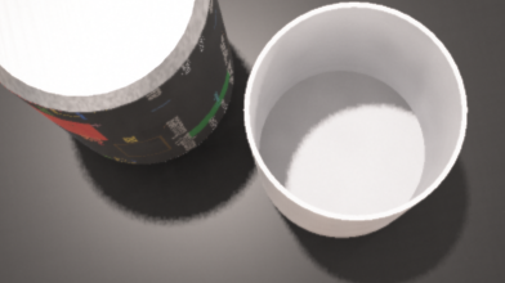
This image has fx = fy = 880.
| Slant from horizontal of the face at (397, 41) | 90° |
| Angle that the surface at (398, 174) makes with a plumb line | 90° |
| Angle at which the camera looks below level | 80° |
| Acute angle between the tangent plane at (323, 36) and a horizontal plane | 90° |
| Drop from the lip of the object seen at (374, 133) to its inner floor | 3.2 in |
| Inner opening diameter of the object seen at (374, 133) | 2.7 in |
